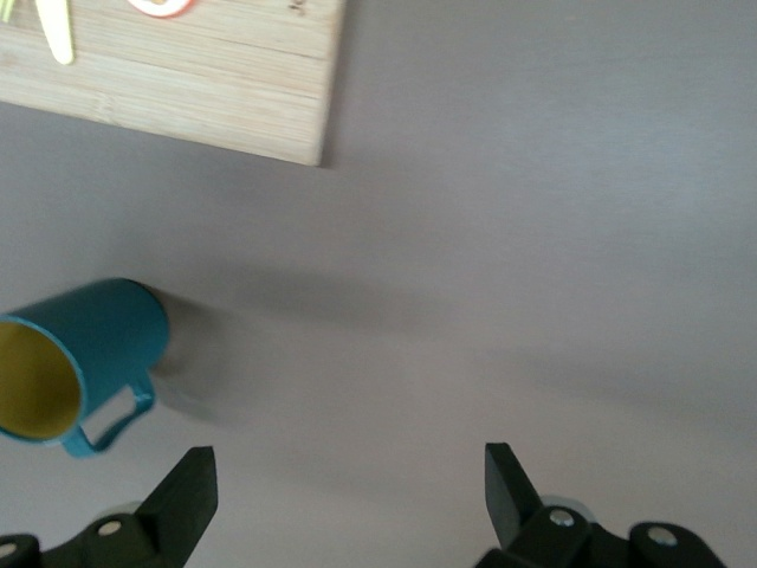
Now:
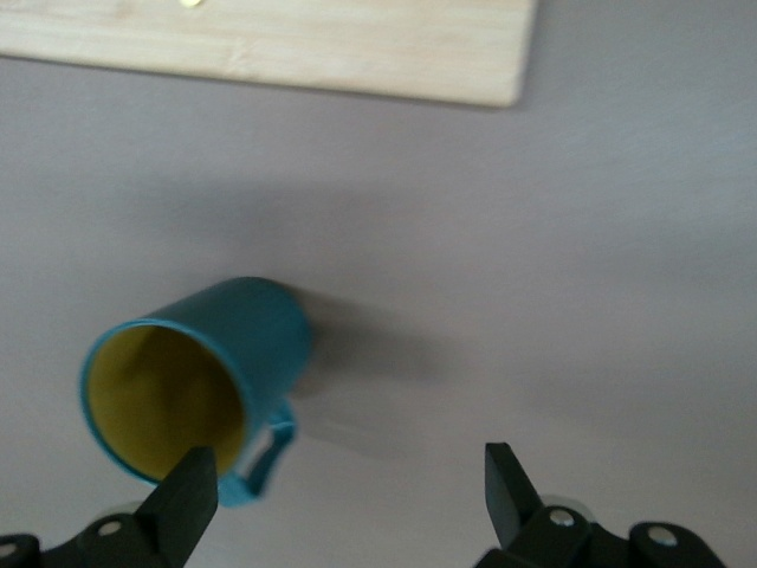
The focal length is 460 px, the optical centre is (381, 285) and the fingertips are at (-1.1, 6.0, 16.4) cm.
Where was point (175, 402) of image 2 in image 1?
[42, 378]
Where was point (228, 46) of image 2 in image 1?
[94, 99]
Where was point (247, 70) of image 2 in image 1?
[110, 120]
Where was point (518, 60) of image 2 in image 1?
[315, 134]
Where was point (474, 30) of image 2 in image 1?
[282, 108]
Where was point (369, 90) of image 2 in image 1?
[206, 144]
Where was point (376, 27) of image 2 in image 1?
[209, 98]
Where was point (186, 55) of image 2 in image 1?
[61, 102]
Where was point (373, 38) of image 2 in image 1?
[207, 106]
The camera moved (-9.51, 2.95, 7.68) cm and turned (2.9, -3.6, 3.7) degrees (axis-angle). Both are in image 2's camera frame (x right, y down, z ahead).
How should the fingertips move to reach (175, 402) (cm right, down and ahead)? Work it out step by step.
Match in image 1: (42, 378)
Lens distortion: small
With the camera's turn undone = (42, 378) rotated by (-2.9, 3.6, -3.7) degrees = (88, 418)
Disparity in x = 88 - 175 = -87 px
Pixels from centre = 88 - 381 = -293 px
Depth = (focal length × move right - pixels from centre × move ahead) / disparity = (460 × (-9.51) - (-293) × 7.68) / (-87) = (-4374.6 - (-2250.24)) / (-87) = -2124.36 / (-87) = 24.4 cm
Right of the camera = (x - centre x) × depth / focal length = (175 - 381) × 24.4 / 460 = -10.9 cm
Down from the camera = (y - centre y) × depth / focal length = (402 - 285) × 24.4 / 460 = 6.2 cm
Offset = (right, down, depth) - fingertips = (-10.9, 6.2, 24.4) - (-1.1, 6.0, 16.4) = (-9.8, 0.2, 8.0) cm
Would the fingertips close on that exact spot? no
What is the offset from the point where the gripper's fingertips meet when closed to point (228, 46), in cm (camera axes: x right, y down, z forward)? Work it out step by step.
Match in image 1: (94, 99)
Lens distortion: small
With the camera's turn undone = (94, 99) rotated by (-2.9, 3.6, -3.7) degrees = (127, 149)
Disparity in y = 149 - 46 = 103 px
Pixels from centre = 149 - 285 = -136 px
Depth = (focal length × move down - pixels from centre × move ahead) / disparity = (460 × 2.95 - (-136) × 7.68) / 103 = (1357 - (-1044.48)) / 103 = 2401.48 / 103 = 23.3 cm
Right of the camera ≈ -7.8 cm
Down from the camera ≈ -12.3 cm
Offset = (right, down, depth) - fingertips = (-7.8, -12.3, 23.3) - (-1.1, 6.0, 16.4) = (-6.7, -18.3, 6.9) cm
Would the fingertips close on that exact spot? no
